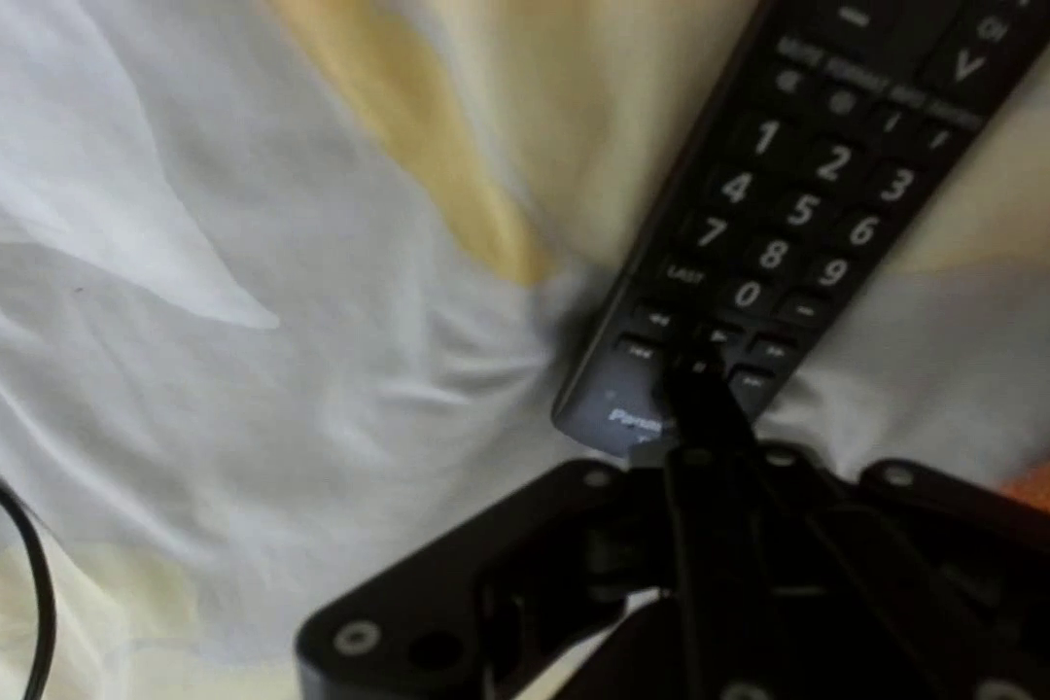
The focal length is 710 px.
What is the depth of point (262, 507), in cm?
20.6
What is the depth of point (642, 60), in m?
0.134
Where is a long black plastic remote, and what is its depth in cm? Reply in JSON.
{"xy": [864, 86], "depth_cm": 12.5}
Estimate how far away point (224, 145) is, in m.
0.158
